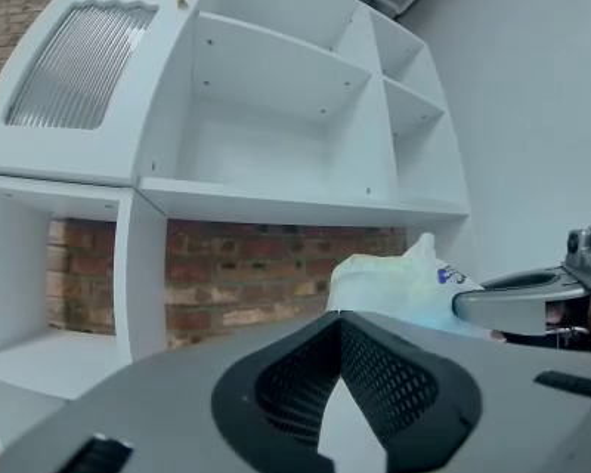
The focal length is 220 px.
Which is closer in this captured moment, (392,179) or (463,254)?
(392,179)

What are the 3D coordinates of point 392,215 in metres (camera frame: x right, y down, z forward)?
(0.206, -0.043, 0.445)

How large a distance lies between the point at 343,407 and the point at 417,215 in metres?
0.500

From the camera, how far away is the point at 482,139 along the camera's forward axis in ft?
2.024

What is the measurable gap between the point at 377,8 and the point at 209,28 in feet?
4.272

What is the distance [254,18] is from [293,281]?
2.614ft

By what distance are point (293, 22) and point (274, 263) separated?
0.729m

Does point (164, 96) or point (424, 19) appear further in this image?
point (424, 19)

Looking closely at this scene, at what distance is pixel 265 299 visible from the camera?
1.963ft

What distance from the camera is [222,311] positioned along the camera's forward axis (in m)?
0.558

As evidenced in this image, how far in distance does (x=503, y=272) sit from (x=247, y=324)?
85.4 cm

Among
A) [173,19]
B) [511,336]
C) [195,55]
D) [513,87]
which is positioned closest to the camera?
[511,336]

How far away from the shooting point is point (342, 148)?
526 millimetres

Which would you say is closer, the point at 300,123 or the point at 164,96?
the point at 164,96

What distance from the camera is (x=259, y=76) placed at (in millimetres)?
427

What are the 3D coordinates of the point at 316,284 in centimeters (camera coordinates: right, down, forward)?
(6.0, 14.1, 65.3)

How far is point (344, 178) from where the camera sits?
0.518 metres

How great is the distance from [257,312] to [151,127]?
18.89 inches

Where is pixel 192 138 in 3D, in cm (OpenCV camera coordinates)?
(-25.1, -22.3, 48.8)

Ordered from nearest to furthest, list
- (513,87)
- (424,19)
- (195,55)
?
(195,55) < (513,87) < (424,19)

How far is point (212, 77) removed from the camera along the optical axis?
429 mm

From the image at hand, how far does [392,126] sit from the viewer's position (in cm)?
59.2

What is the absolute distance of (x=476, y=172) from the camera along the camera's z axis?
663 mm
